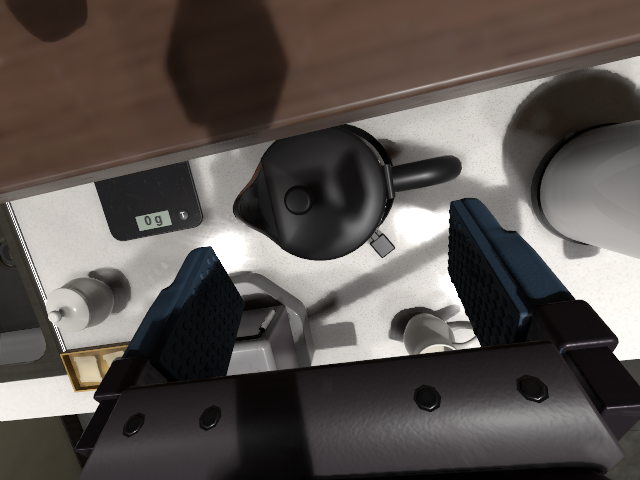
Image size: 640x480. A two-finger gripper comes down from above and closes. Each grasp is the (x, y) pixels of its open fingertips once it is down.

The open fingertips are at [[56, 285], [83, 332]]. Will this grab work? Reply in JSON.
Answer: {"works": true}

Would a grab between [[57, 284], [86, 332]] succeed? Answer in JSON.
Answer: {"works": true}

